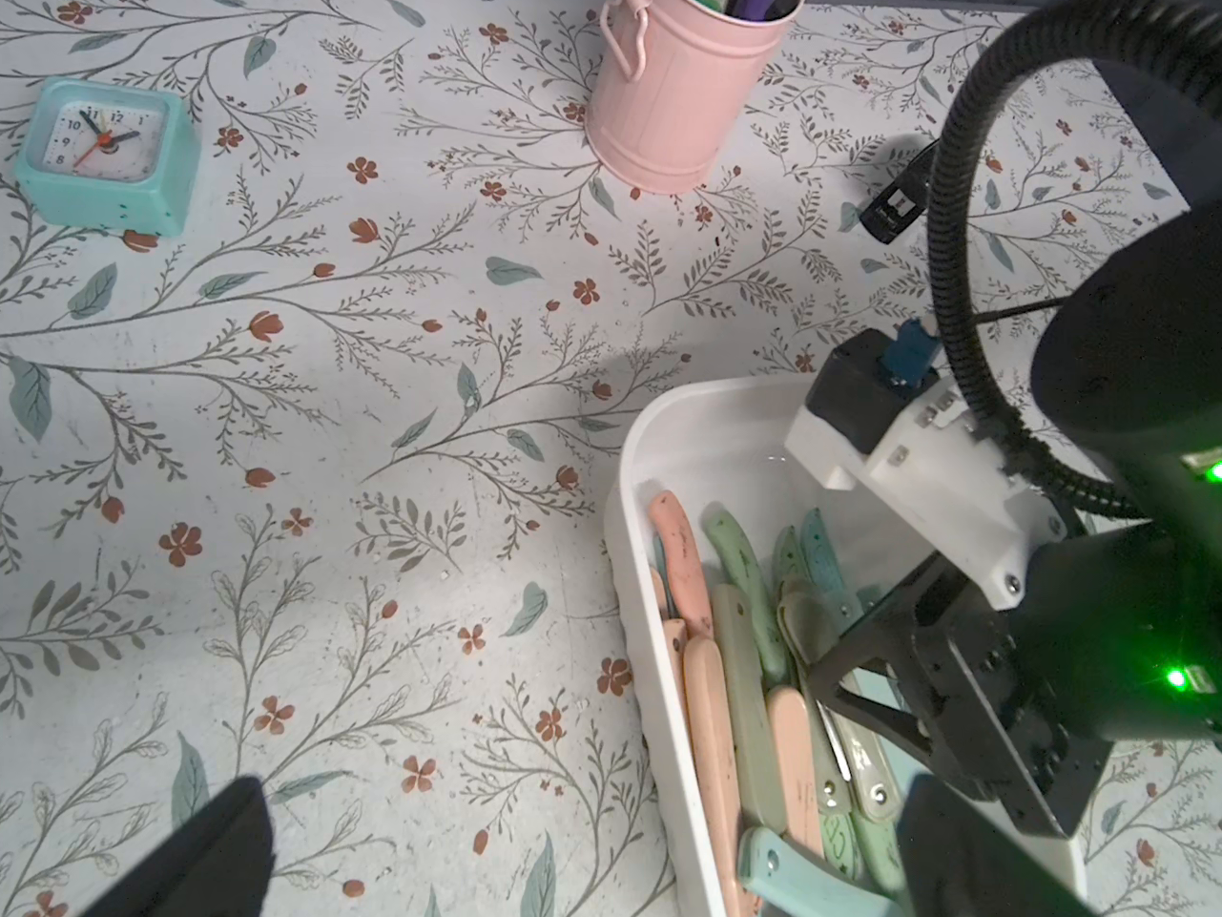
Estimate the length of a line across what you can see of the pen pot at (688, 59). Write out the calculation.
True span ≈ 9.3 cm
Edge pixels: (600, 13), (747, 95)
Span in pixels = √((747 − 600)² + (95 − 13)²) = 168 px
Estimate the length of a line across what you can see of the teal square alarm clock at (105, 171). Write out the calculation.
True span ≈ 6.7 cm
Edge pixels: (98, 227), (116, 86)
Span in pixels = √((116 − 98)² + (227 − 86)²) = 142 px
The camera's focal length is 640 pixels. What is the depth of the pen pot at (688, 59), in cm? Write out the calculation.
Distance from the camera = focal length × true span ÷ span in pixels = 640 × 9.3 ÷ 168 = 35.4 cm
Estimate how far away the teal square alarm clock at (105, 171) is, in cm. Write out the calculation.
Distance from the camera = focal length × true span ÷ span in pixels = 640 × 6.7 ÷ 142 = 30.2 cm
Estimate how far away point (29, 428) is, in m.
0.27
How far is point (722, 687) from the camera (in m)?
0.29
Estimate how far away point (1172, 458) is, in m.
0.12
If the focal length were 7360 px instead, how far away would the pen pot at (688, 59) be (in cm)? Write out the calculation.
Distance from the camera = focal length × true span ÷ span in pixels = 7360 × 9.3 ÷ 168 = 407.4 cm
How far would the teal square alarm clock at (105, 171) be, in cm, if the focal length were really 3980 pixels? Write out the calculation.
Distance from the camera = focal length × true span ÷ span in pixels = 3980 × 6.7 ÷ 142 = 187.8 cm
